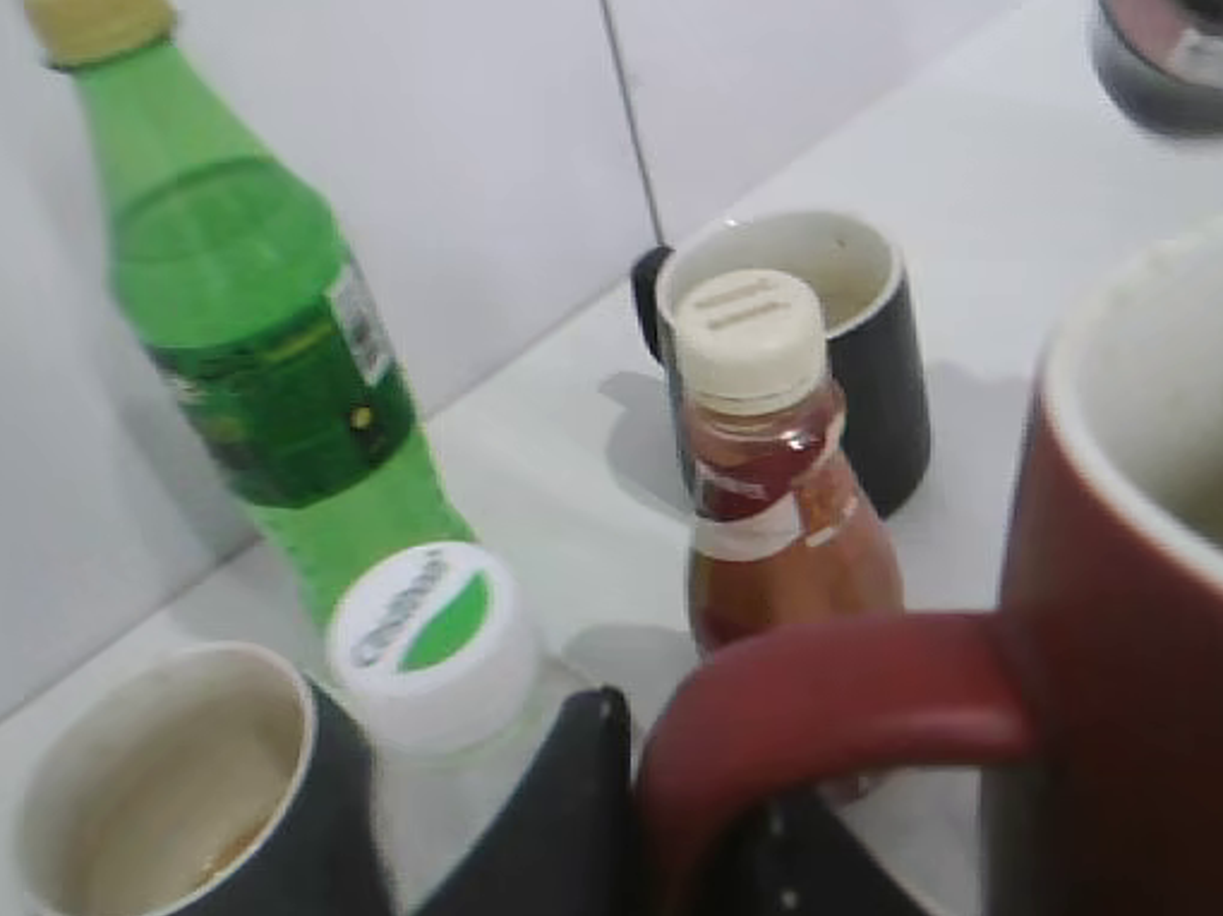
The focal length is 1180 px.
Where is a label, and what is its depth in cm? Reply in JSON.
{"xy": [298, 406], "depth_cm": 31.5}
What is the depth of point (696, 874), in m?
0.087
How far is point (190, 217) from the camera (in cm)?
28.7
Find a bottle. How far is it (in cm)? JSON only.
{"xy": [236, 274], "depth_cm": 29.3}
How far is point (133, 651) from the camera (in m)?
0.443
